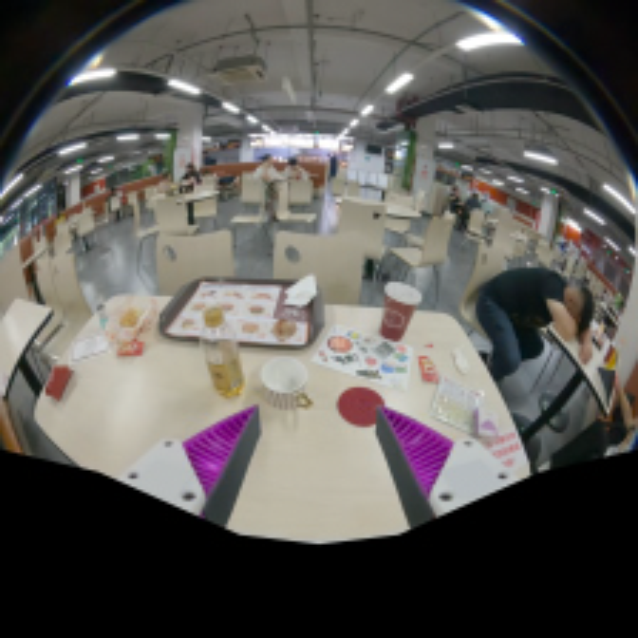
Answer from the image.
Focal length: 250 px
Measured from the camera, the closer of the surface at 394,391 and the surface at 388,169 is the surface at 394,391.
The camera sees the surface at 454,197 at a depth of 17.8 ft.
In this photo, of the surface at 257,149 and the surface at 283,311, the more distant one is the surface at 257,149.
The segment joining the surface at 425,138 and the surface at 257,149 has a length of 16.0 ft.
